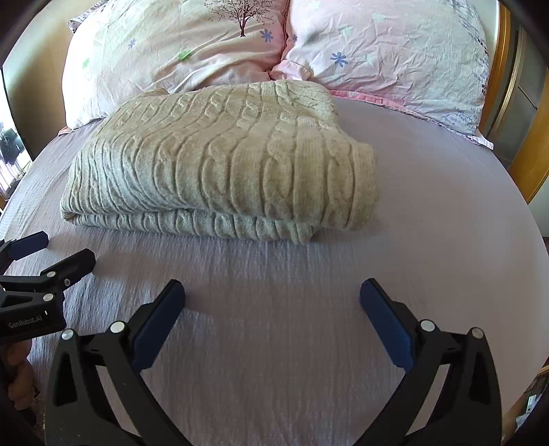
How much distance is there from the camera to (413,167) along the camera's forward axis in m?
0.185

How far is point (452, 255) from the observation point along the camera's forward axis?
0.402 ft

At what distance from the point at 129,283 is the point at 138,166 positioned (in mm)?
77

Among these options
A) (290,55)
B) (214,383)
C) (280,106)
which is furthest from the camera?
(290,55)

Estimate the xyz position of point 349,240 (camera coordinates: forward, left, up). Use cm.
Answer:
(13.4, -5.0, -1.1)

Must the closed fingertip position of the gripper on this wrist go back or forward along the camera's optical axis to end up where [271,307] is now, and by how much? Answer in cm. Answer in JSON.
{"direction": "back", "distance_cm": 2.1}

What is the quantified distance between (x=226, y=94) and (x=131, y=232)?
0.456 ft

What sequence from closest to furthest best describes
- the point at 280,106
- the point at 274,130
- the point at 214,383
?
the point at 214,383, the point at 274,130, the point at 280,106

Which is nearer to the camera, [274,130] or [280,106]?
[274,130]

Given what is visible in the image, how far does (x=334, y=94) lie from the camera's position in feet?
0.952

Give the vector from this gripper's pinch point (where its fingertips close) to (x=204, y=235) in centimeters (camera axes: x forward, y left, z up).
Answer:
(0.2, 4.6, 2.9)

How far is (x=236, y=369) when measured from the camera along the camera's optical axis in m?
0.088

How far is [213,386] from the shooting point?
0.267 ft

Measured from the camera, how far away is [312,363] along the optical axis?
90 millimetres

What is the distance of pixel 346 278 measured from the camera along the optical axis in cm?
11.8

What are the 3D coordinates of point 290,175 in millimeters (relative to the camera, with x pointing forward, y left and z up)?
(83, -7, 19)

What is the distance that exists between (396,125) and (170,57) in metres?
0.361

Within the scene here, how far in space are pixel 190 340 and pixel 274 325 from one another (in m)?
0.047

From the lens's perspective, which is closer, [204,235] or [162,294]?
[162,294]

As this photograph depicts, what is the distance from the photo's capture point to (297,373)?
87mm

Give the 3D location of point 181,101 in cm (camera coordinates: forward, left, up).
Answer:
(14.7, 8.0, 10.6)

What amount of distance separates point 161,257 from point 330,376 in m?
0.125

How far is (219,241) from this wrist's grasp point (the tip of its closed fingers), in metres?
0.044

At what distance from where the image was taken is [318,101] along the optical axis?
165 millimetres

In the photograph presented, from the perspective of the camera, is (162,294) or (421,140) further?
(421,140)

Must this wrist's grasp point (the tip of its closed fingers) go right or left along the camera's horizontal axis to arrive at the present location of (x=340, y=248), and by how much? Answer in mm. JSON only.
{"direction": "right", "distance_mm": 42}

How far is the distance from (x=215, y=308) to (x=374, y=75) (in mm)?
357
